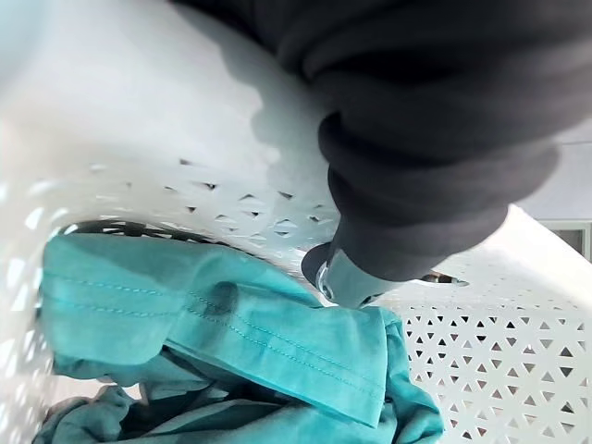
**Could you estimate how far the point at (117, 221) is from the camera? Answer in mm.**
The point at (117, 221) sits about 119 mm away.

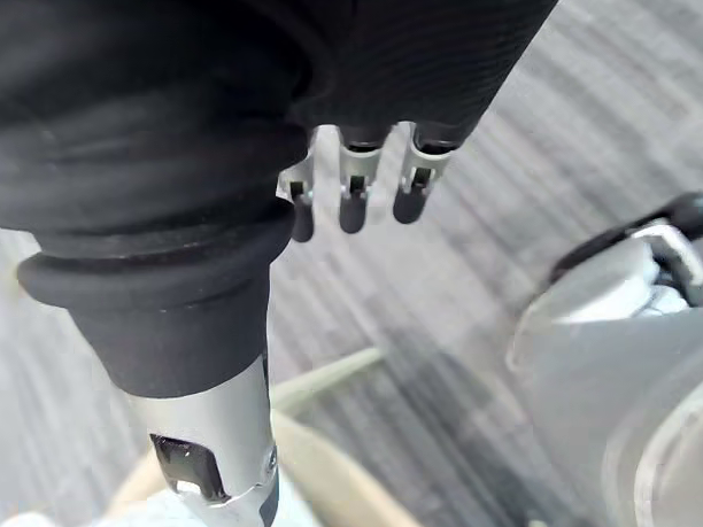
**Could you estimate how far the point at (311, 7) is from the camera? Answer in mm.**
The point at (311, 7) sits about 50 mm away.

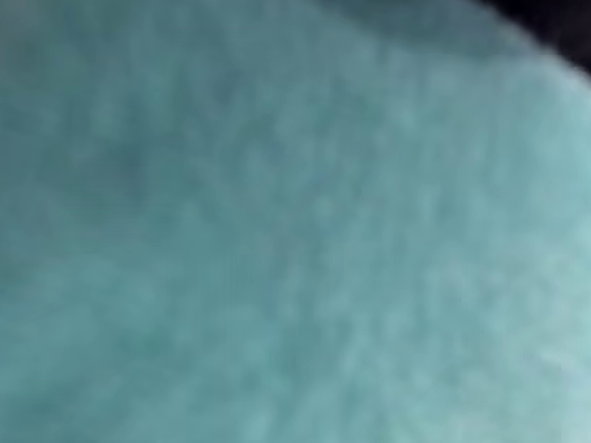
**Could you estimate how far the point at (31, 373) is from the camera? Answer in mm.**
The point at (31, 373) sits about 43 mm away.

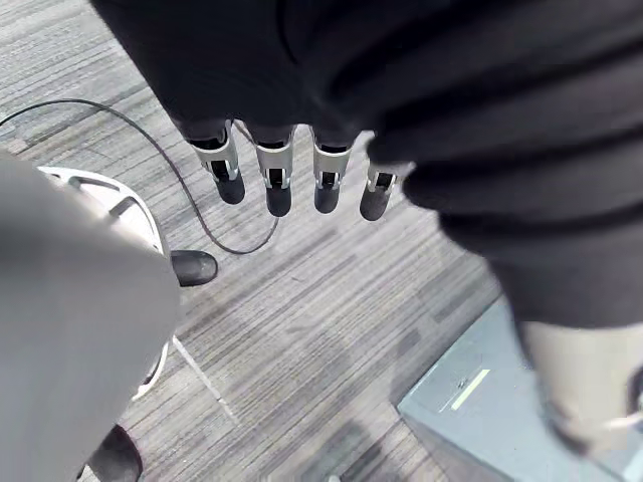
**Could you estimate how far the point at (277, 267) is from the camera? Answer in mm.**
The point at (277, 267) sits about 622 mm away.

